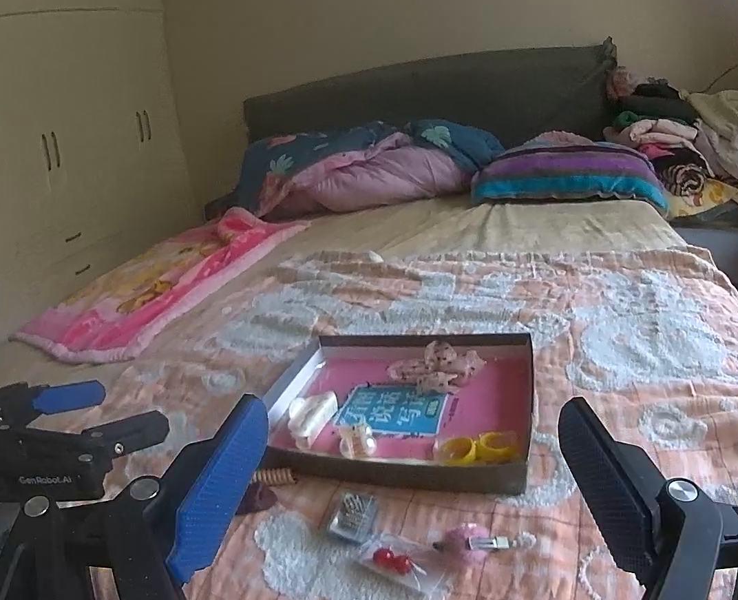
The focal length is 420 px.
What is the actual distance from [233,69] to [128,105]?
776 millimetres

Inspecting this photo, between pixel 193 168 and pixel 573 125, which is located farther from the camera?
pixel 193 168

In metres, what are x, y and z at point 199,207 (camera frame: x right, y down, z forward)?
(-1.310, -0.694, 3.019)

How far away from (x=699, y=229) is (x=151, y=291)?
1866 millimetres

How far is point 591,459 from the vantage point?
0.303ft

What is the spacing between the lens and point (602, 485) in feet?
0.28

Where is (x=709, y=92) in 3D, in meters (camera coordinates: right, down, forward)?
(1.728, -1.081, 1.451)

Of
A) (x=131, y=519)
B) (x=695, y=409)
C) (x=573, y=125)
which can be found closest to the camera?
(x=131, y=519)

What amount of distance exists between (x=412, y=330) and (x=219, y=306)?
46.6cm

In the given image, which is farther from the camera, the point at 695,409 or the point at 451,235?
the point at 451,235

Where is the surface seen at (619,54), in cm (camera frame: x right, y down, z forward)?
(127.4, -129.0, 164.6)

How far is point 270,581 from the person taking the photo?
0.30 m

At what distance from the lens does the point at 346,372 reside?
22.60 inches

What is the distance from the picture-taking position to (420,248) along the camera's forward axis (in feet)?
3.33

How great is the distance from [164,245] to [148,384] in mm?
1188

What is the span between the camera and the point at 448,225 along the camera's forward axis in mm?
1140

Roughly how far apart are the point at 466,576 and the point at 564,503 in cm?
10.6

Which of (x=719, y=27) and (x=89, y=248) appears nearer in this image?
(x=719, y=27)

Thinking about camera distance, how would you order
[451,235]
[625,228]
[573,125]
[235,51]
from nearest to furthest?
[625,228], [451,235], [573,125], [235,51]

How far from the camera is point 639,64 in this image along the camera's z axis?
1.61 metres

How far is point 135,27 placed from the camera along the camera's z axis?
2.22 metres

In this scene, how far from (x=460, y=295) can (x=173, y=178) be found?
2757 millimetres

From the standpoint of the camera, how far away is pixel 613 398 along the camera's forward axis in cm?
40.2
